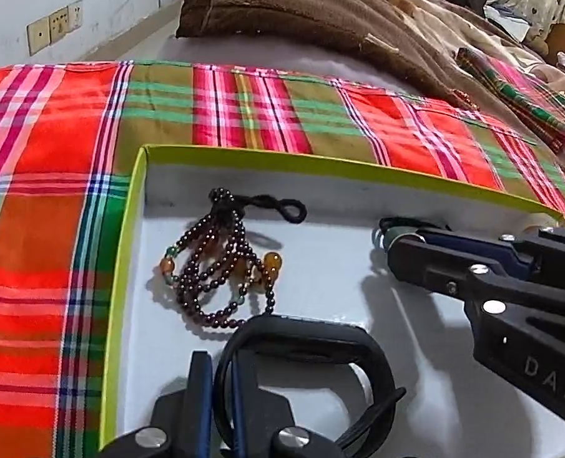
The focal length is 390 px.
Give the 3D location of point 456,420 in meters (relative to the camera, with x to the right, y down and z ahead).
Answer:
(0.078, 0.079, 0.138)

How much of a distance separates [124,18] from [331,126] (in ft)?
4.338

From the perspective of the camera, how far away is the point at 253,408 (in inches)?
3.32

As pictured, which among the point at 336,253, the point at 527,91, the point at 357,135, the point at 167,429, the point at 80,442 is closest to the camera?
the point at 167,429

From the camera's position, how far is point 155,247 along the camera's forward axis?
154 mm

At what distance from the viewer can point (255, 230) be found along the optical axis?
17.5 cm

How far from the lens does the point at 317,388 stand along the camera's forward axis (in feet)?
0.437

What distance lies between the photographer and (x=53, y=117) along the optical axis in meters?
0.188

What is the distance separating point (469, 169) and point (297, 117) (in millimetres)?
142

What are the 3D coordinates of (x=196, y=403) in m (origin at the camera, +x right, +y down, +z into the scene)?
(-0.020, 0.042, 0.084)

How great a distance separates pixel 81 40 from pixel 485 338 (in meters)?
1.269

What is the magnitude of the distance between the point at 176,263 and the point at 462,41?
94.0 cm

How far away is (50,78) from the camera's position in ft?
0.706

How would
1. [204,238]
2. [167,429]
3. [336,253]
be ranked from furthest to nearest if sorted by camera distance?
[336,253] → [204,238] → [167,429]

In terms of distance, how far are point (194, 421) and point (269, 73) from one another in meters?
0.258

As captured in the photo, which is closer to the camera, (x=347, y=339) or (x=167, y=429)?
(x=167, y=429)

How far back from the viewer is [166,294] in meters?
0.142

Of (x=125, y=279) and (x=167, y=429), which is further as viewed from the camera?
(x=125, y=279)

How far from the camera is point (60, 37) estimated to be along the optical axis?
0.866 m

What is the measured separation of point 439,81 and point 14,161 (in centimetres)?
45.1

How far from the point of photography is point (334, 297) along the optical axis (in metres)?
0.163

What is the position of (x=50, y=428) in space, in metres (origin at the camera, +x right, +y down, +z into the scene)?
(-0.074, 0.065, 0.096)

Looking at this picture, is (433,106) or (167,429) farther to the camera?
(433,106)
